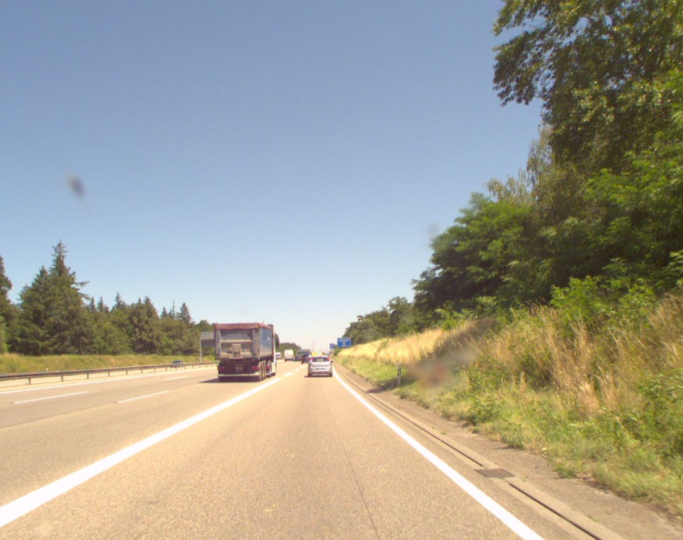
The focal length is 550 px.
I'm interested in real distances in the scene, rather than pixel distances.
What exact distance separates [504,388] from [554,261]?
11991mm

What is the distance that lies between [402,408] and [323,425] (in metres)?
4.14

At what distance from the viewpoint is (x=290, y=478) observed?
639cm

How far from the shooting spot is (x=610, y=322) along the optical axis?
34.3ft

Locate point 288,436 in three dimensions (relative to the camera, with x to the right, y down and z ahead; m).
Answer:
(-0.99, 2.99, 9.70)

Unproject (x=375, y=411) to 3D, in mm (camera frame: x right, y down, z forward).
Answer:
(872, 3681, 14263)

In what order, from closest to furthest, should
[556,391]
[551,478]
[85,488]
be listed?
1. [85,488]
2. [551,478]
3. [556,391]

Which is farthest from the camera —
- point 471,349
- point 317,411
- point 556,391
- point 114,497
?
point 471,349

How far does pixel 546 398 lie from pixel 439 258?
106 feet

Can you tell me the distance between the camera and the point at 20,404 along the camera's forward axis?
672 inches

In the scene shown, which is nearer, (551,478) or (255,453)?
(551,478)

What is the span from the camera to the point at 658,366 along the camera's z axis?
8893 millimetres

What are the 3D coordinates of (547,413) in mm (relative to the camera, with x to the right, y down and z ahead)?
(3222, 2248, 8733)

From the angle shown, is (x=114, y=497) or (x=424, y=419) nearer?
(x=114, y=497)

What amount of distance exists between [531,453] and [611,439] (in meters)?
1.11

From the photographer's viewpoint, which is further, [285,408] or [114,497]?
[285,408]

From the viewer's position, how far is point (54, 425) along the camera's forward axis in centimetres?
1141

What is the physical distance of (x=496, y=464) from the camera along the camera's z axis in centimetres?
737

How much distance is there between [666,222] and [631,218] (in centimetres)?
244

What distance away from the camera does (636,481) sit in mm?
5656

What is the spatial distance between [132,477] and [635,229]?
13765mm

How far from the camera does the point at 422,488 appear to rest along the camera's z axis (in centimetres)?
595

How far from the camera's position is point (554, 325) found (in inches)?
521
